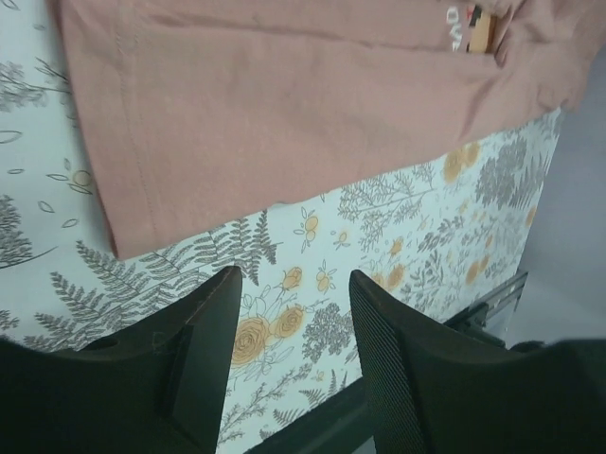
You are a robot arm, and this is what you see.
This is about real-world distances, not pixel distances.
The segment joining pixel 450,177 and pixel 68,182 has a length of 36.3 centimetres.
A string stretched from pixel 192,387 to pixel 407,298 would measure 37.8 centimetres.
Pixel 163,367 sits 6.6 centimetres from the camera.
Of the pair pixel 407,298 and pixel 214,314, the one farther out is pixel 407,298.
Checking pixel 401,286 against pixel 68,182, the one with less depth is pixel 68,182.
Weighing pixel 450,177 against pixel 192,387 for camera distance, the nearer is pixel 192,387.
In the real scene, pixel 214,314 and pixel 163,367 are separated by 3.7 centimetres, point to point.
